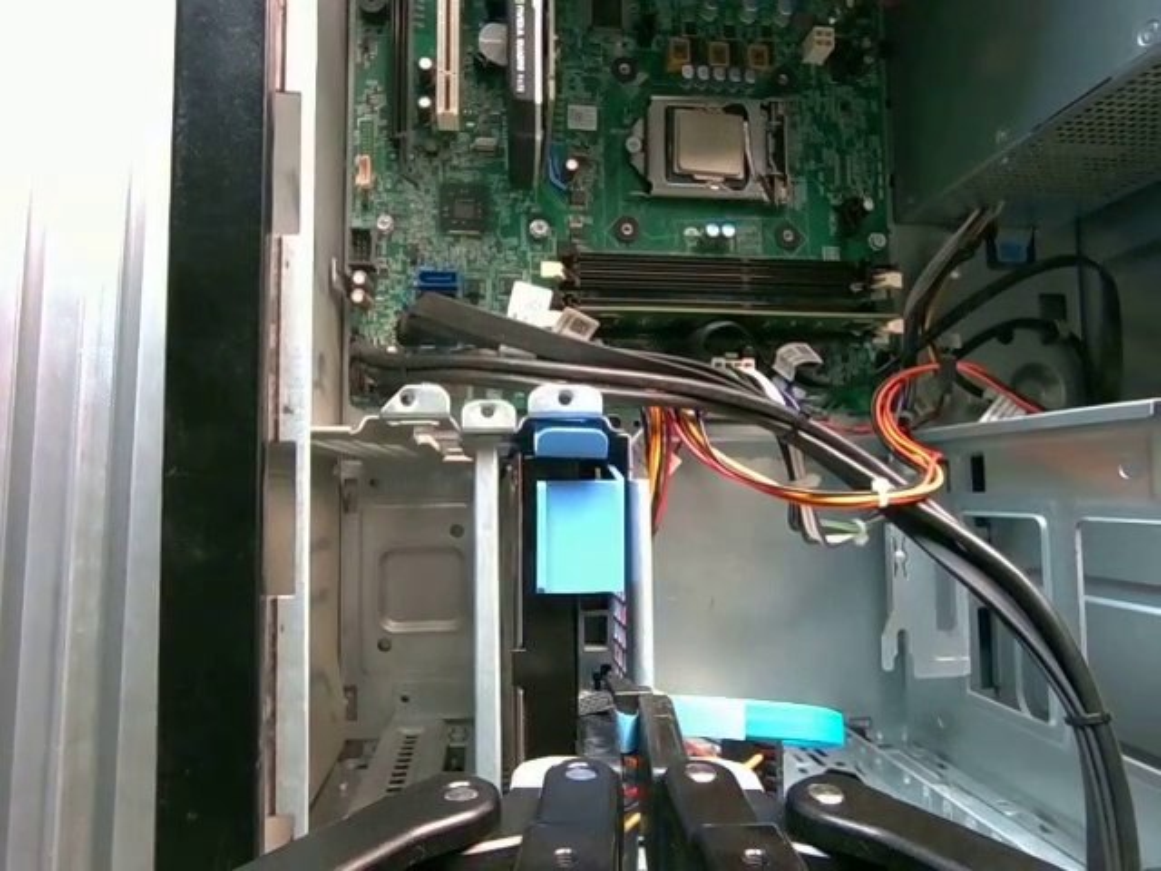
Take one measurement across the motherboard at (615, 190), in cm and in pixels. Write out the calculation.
Physical span ≈ 24.4 cm
Opposite edges: (351, 190), (886, 190)
Span in the image = 886 - 351 = 535 px
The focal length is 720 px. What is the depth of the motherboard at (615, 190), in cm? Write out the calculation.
Distance = focal length × physical span / span in the image = 720 × 24.4 / 535 = 32.8 cm
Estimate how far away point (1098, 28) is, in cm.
22.7
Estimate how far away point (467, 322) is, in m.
0.24
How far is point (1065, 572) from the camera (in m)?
0.23
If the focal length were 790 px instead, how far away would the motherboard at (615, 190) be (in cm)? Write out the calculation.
Distance = focal length × physical span / span in the image = 790 × 24.4 / 535 = 36.0 cm
